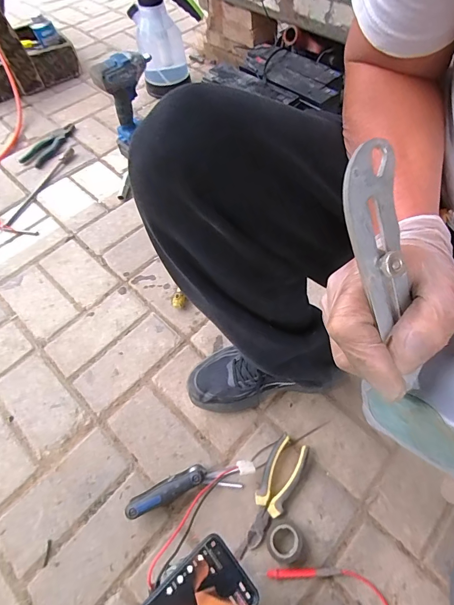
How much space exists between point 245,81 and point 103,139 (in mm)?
450

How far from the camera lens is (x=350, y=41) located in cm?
31.2

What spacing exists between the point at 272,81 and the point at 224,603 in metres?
0.941

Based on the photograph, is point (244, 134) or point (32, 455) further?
point (32, 455)

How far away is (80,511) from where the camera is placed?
0.577 meters

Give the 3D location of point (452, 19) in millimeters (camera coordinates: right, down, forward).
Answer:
(157, -197, 221)

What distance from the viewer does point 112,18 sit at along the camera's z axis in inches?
54.65

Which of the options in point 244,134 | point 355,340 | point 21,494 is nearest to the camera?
point 355,340

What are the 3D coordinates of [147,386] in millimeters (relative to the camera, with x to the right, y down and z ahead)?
(-138, 148, 663)

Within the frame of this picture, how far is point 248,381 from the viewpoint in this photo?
56.8 cm

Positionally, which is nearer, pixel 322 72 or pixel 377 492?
pixel 377 492

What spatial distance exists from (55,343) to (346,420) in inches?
22.08

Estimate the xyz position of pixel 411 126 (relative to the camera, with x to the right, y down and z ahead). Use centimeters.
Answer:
(15.3, -14.6, 27.2)

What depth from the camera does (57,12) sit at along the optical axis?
55.53 inches

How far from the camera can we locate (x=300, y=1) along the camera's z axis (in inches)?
32.64

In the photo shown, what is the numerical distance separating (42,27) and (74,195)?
2.097 feet

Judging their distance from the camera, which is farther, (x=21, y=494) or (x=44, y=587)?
(x=21, y=494)

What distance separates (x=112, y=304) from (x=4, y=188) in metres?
0.496

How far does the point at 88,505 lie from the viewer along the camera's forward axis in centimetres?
57.9

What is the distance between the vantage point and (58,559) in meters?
0.554

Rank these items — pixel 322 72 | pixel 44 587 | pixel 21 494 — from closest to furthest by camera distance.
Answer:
pixel 44 587, pixel 21 494, pixel 322 72

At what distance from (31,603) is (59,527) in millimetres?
86

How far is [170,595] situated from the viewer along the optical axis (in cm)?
38.9
